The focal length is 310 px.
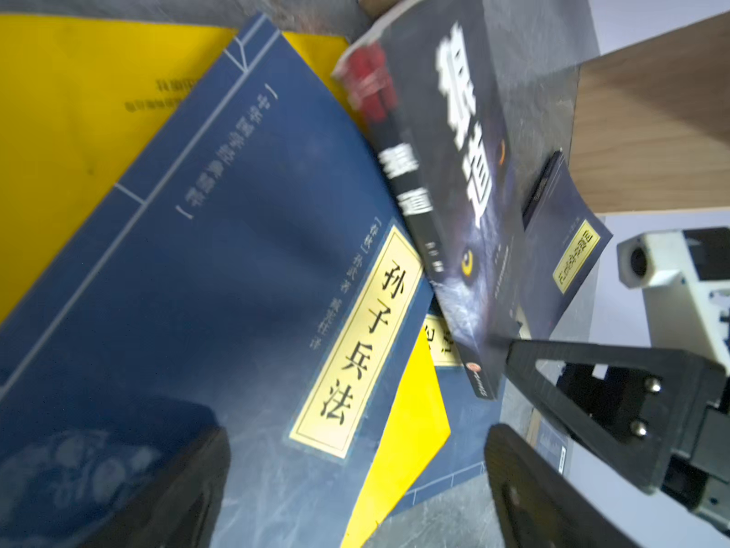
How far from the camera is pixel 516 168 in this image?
0.308 meters

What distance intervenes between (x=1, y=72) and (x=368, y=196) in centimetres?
10.5

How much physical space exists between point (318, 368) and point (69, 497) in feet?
0.235

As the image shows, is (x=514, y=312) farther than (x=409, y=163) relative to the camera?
Yes

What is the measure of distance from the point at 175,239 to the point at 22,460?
0.189 feet

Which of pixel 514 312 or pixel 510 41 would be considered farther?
pixel 510 41

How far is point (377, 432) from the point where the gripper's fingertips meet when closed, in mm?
50

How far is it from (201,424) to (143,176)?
68 millimetres

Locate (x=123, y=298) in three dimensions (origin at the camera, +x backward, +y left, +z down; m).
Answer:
(-0.077, 0.063, 0.006)

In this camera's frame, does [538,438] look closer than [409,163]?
No

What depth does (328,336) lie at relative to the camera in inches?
4.59

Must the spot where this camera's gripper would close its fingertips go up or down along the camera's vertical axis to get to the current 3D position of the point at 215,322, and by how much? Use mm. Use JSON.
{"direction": "up", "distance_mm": 36}

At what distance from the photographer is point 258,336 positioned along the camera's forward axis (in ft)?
0.325

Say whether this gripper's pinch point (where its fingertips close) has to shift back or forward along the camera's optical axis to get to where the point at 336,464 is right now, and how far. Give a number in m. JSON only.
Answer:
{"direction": "forward", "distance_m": 0.030}

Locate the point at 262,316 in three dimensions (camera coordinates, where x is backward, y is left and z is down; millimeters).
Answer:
(-100, 34, 13)

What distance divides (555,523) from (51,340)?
0.118 m

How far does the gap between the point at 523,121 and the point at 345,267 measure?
0.285 m

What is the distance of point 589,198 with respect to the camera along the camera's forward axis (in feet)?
1.337

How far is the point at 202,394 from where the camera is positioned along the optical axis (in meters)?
0.089

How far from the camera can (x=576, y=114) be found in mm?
428

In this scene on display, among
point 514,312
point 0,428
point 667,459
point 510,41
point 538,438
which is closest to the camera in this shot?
point 0,428

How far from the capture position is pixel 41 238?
70 mm

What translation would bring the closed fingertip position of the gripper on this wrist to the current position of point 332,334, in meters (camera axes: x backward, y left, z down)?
(-0.024, 0.007, -0.028)

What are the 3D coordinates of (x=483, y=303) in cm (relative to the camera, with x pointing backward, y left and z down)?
(-19.3, -7.2, 1.7)

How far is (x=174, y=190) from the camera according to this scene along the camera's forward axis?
0.083 meters

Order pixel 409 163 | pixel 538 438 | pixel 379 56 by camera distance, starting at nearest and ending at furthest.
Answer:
pixel 379 56 < pixel 409 163 < pixel 538 438

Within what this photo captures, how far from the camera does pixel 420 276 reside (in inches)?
6.17
